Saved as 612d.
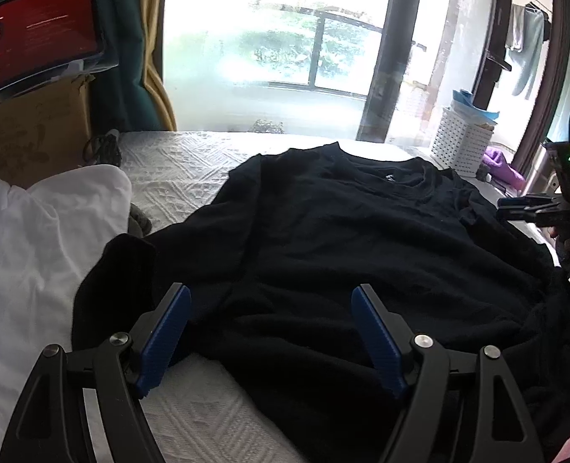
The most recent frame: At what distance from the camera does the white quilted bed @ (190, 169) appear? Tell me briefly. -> 30.6 centimetres, roughly.
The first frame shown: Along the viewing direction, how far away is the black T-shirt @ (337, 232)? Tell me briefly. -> Its depth is about 25.6 centimetres.
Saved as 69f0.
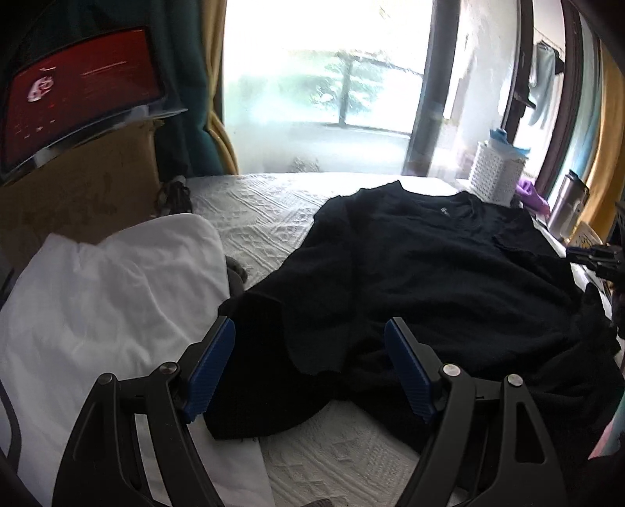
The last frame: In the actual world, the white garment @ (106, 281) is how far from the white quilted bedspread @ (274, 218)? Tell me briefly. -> Close to 20.7 centimetres.
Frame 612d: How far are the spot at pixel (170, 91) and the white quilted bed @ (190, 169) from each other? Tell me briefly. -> It comes to 20.3 centimetres.
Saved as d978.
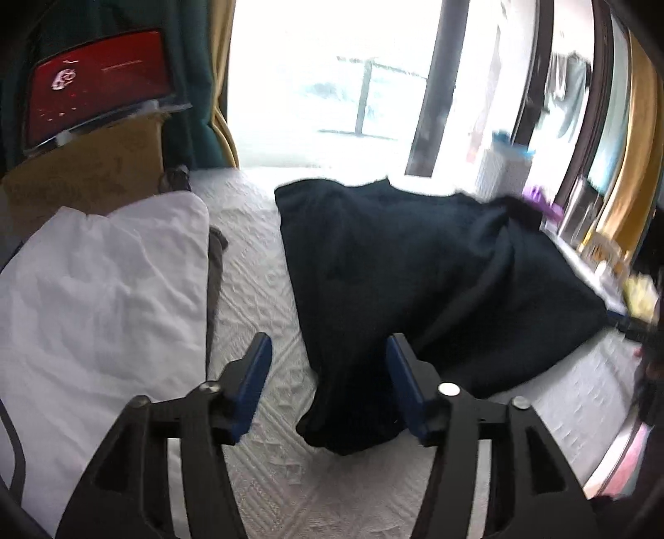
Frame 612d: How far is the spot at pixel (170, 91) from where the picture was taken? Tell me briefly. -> I'd say 37.9 centimetres.
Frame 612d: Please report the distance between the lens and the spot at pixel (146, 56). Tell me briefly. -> I'd say 26.6 centimetres.
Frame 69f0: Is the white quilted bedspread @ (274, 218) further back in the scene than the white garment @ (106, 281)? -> Yes
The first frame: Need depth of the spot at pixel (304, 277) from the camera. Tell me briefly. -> 20.7 centimetres, roughly.
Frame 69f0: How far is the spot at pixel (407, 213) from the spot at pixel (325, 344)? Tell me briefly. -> It comes to 25.1 centimetres.
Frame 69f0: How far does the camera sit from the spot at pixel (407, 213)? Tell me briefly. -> Roughly 33.1 centimetres from the viewpoint.
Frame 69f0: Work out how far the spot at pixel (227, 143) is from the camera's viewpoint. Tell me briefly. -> Maybe 35.5 centimetres.
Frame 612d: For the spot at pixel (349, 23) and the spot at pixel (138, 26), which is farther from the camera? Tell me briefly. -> It's the spot at pixel (349, 23).
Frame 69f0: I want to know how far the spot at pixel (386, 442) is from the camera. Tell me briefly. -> Roughly 12.3 centimetres from the viewpoint.
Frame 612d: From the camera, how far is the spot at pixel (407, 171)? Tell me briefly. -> Somewhere near 38.9 centimetres.
